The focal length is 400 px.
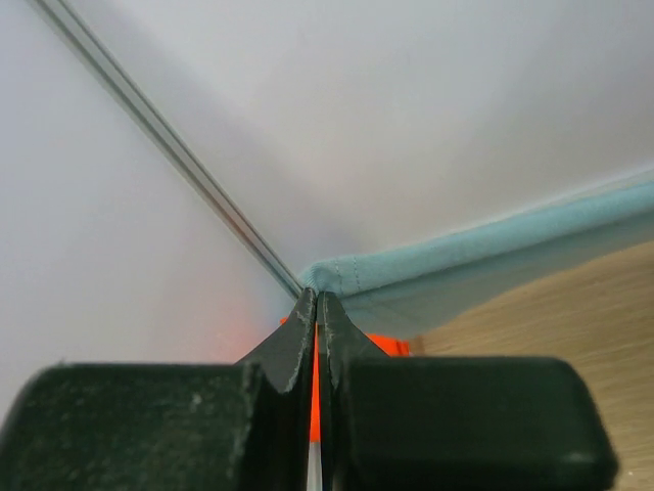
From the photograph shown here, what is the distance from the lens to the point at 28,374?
351 millimetres

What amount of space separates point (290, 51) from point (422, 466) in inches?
24.48

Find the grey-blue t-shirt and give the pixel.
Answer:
[480,256]

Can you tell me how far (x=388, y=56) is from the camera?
0.580m

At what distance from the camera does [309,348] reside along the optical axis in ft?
0.297

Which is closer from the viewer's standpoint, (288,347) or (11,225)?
(288,347)

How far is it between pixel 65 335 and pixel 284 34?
462 mm

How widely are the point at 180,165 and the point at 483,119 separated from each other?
50.5 cm

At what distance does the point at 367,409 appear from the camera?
0.034 m

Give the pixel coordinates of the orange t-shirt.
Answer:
[390,345]

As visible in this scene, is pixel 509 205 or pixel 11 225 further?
pixel 509 205

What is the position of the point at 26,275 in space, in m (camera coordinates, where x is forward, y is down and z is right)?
(0.376, 0.026, -0.287)

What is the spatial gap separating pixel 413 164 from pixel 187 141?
388mm

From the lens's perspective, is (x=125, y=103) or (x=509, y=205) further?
(x=509, y=205)

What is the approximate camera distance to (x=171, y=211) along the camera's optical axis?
2.003ft

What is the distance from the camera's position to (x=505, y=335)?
2.156 ft

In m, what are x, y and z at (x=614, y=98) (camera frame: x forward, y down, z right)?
(0.632, -0.237, 0.457)

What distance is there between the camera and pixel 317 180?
2.387 ft

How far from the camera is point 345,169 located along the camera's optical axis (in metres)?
0.711
